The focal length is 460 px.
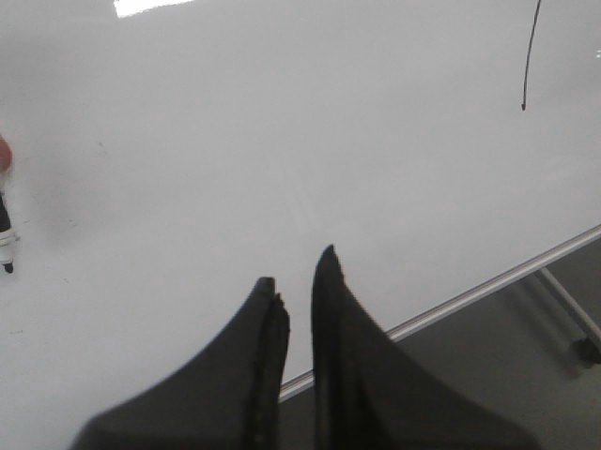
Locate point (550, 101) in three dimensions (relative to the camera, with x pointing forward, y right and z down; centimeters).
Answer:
(43.2, 23.2, -9.5)

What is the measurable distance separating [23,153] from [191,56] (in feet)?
0.397

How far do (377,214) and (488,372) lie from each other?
0.905m

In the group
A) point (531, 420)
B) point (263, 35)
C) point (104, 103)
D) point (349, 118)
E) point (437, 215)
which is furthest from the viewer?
point (531, 420)

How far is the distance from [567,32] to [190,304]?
0.400 m

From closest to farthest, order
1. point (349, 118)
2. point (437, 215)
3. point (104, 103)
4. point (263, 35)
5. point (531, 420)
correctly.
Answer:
point (104, 103) → point (263, 35) → point (349, 118) → point (437, 215) → point (531, 420)

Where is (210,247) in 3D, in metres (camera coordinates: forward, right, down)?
(0.359, -0.071, 0.033)

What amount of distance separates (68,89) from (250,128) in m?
0.120

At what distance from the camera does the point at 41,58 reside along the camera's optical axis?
0.907 feet

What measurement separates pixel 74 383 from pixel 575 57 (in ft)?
1.659

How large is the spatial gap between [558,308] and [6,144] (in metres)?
1.300

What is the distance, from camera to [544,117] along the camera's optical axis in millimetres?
436

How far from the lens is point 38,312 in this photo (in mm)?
324

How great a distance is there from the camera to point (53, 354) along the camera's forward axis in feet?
1.109

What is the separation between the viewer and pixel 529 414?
107.1 cm

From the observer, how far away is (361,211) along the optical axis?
1.309 ft

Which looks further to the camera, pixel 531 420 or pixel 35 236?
pixel 531 420

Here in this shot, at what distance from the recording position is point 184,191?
337 mm

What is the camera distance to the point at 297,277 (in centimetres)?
39.8

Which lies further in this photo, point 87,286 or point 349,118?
point 349,118

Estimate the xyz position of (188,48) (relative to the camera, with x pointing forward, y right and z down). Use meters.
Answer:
(0.306, -0.075, -0.103)

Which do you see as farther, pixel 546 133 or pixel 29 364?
pixel 546 133

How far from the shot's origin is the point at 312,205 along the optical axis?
14.98 inches
